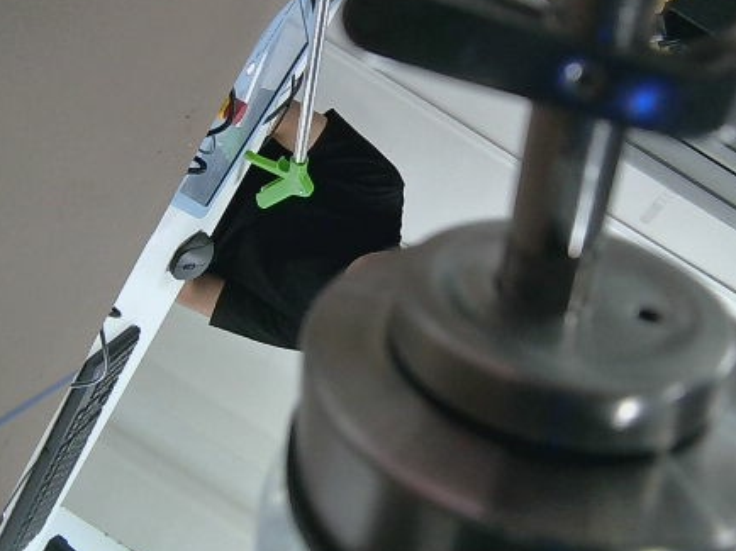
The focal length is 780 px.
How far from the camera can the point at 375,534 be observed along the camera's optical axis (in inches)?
4.77

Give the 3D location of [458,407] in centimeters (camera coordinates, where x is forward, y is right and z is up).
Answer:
(12.3, 1.4, -2.1)

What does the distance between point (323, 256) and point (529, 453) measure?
1.44m

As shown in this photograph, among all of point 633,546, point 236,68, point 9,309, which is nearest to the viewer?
point 633,546

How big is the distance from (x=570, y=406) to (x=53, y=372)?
552mm

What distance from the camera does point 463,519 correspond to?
0.369 feet

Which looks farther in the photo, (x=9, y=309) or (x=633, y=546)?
(x=9, y=309)

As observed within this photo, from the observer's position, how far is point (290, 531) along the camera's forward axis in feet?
0.48

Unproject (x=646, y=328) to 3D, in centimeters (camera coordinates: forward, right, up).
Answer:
(13.5, 4.8, -0.9)

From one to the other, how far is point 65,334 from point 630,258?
49.6cm

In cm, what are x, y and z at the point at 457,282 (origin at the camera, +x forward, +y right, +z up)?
(13.7, 1.6, -0.1)

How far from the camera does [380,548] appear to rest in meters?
0.12

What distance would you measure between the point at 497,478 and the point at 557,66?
2.40 inches

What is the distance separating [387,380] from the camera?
129 millimetres

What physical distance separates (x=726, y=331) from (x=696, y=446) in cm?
2.4

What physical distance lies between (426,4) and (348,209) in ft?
4.71

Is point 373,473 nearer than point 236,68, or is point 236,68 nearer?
point 373,473

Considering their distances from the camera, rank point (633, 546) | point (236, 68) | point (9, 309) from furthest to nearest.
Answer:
point (236, 68) → point (9, 309) → point (633, 546)

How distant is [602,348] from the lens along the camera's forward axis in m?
0.13

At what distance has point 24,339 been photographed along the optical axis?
1.638 feet

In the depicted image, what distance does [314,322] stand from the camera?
14.2 centimetres

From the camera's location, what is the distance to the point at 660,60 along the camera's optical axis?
0.11 metres
